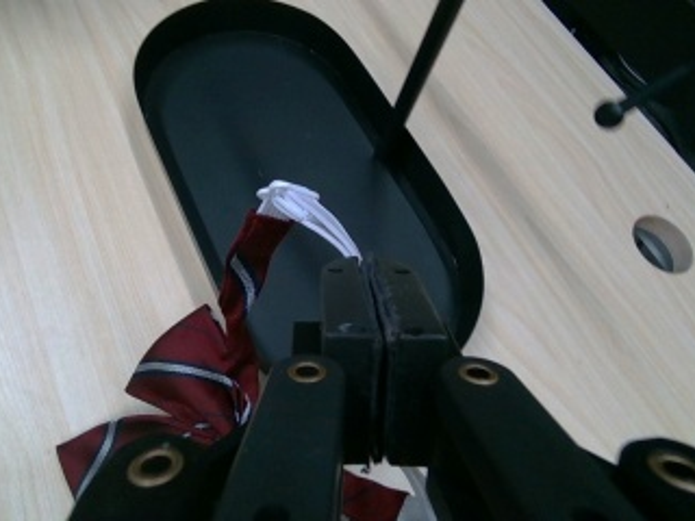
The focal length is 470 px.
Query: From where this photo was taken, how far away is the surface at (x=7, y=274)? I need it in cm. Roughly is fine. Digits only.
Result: 25
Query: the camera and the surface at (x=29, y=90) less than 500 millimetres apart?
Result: Yes
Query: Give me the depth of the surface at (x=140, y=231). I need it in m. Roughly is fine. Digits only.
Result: 0.28
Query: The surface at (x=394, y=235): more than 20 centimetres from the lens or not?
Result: Yes
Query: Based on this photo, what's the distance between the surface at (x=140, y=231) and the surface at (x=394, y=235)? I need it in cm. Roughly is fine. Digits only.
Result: 16
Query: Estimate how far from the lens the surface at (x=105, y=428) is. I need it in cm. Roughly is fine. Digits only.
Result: 23
